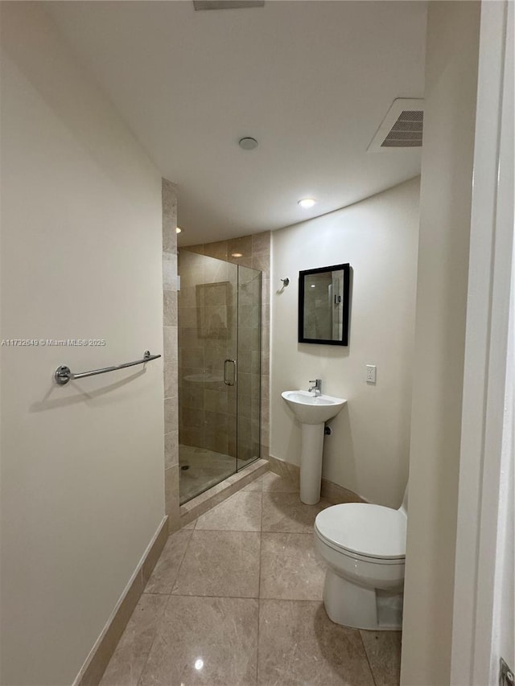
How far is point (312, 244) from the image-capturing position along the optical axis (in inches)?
91.2

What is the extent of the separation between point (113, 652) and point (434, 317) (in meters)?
1.75

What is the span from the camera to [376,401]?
6.38ft

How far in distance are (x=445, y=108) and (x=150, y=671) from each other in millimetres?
2085

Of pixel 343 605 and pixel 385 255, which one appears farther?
pixel 385 255

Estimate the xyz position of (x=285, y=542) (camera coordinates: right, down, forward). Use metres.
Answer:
(0.18, 1.28, 1.78)

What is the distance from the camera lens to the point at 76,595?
95cm

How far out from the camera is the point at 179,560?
63.8 inches

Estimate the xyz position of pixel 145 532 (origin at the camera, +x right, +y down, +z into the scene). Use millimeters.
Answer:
(-603, 1021, 1485)

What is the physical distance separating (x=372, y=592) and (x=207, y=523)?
1136 mm

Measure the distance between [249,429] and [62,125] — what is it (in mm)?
2507

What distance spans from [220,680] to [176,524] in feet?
2.94

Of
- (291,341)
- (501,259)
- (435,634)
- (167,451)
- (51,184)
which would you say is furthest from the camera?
(291,341)

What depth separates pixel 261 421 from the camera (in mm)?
2773

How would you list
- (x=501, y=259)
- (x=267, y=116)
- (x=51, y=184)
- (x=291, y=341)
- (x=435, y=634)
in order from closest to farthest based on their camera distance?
(x=501, y=259) → (x=435, y=634) → (x=51, y=184) → (x=267, y=116) → (x=291, y=341)

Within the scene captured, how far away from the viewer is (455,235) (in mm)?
610

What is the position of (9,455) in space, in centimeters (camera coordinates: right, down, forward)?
(-65, 29, 72)

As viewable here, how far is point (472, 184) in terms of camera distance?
0.53 metres

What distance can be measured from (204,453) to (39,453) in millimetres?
1956

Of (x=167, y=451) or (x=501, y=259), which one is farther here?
(x=167, y=451)

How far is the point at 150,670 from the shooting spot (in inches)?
42.9

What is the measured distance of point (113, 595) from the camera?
1172 millimetres
